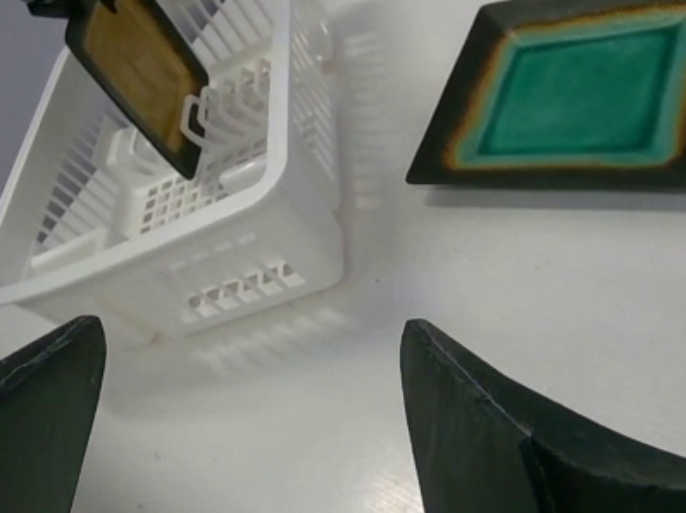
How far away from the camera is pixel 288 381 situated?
0.507m

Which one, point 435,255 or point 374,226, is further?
point 374,226

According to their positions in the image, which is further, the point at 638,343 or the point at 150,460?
the point at 150,460

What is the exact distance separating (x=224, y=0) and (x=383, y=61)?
7.90 inches

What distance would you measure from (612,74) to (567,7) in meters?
0.091

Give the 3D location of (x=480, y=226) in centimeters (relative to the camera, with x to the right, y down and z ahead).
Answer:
(9.9, -2.2, 50.4)

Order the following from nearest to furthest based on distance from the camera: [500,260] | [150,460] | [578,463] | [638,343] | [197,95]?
[578,463]
[638,343]
[500,260]
[150,460]
[197,95]

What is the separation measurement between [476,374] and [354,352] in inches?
15.25

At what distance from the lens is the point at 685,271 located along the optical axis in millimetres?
414

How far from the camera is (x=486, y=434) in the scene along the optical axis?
0.091m

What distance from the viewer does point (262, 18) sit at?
0.752 metres

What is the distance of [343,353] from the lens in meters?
0.497

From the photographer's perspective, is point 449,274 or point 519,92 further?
point 519,92

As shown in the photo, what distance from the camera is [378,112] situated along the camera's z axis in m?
0.636

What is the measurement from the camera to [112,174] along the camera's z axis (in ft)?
2.403

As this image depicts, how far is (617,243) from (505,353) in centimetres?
10.0

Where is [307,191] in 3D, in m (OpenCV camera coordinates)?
(-0.025, -0.044, 0.465)

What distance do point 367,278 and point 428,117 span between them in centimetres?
16.4

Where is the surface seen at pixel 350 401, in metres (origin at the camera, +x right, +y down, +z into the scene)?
(0.005, 0.100, 0.472)

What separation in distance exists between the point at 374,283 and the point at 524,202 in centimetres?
12.3

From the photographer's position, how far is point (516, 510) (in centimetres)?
8.0

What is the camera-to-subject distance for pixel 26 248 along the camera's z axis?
23.60 inches

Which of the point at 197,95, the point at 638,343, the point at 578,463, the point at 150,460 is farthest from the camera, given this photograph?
the point at 197,95
